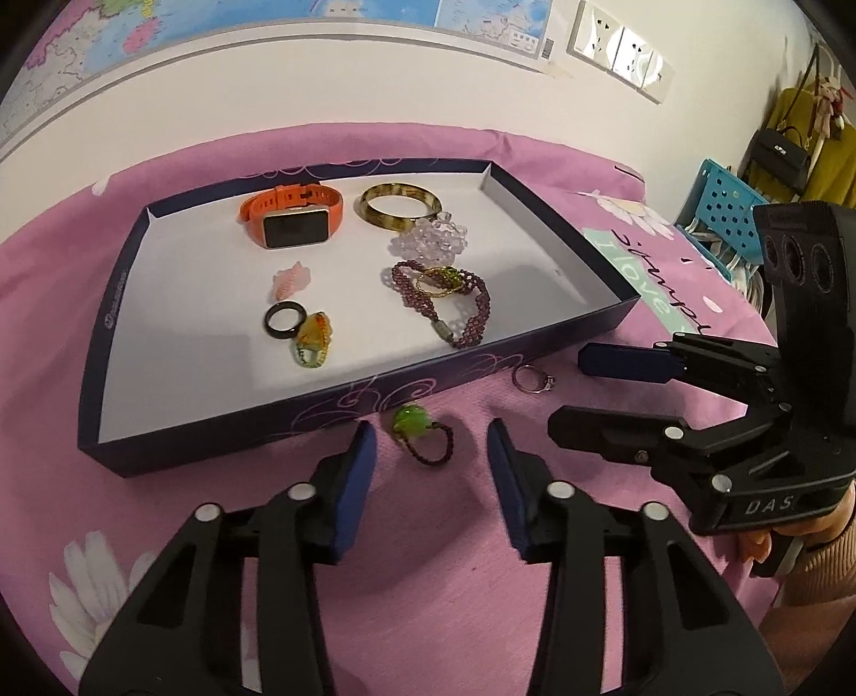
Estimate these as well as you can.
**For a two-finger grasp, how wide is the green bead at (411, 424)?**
A gripper closing on the green bead at (411, 424) needs an opening of about 1.5 cm.

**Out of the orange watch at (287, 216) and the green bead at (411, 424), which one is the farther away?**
From the camera's viewpoint, the farther of the orange watch at (287, 216) and the green bead at (411, 424) is the orange watch.

